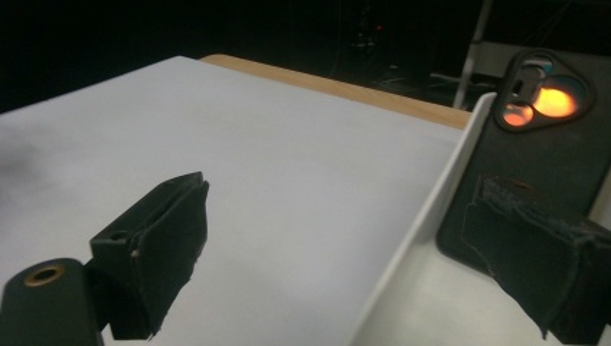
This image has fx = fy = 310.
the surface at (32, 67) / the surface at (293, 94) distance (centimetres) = 103.1
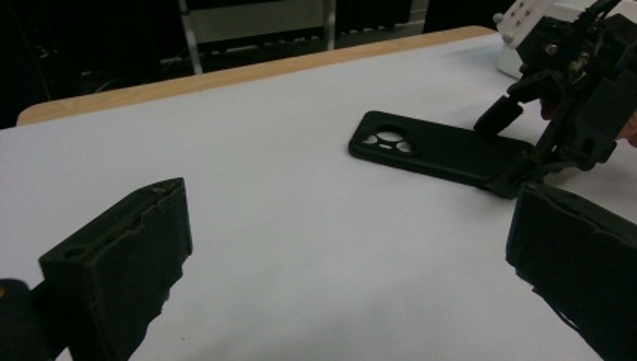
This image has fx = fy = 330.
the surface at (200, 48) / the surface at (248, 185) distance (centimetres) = 205.3
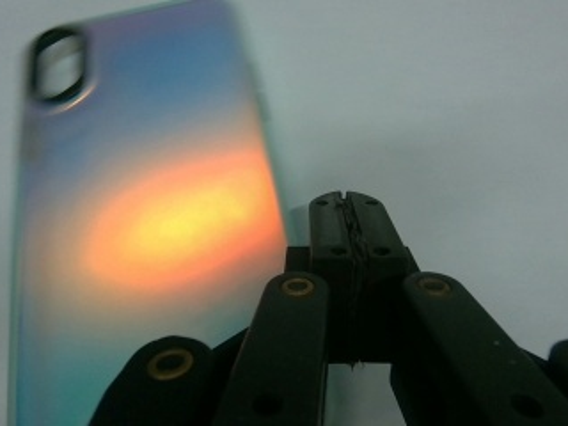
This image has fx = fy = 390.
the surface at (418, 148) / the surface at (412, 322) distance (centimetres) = 9.2
